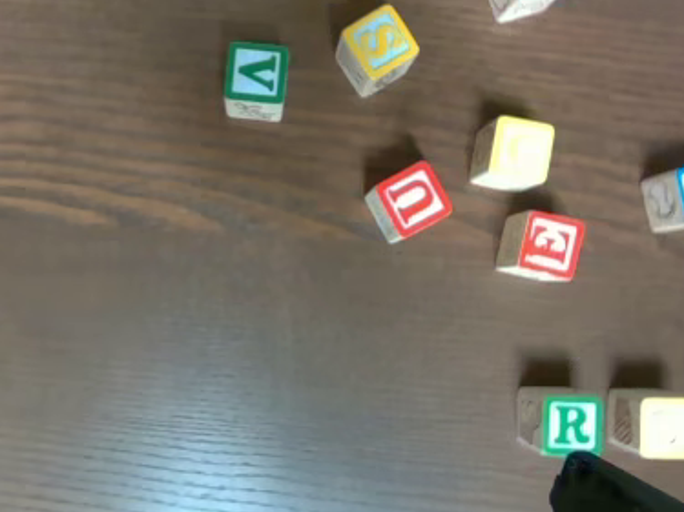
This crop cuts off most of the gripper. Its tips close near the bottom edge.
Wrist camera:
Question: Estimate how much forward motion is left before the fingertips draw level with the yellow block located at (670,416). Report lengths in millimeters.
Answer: 162 mm or so.

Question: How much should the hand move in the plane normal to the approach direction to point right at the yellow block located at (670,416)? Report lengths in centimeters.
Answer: Shift 20.3 cm to the right and 11.8 cm down.

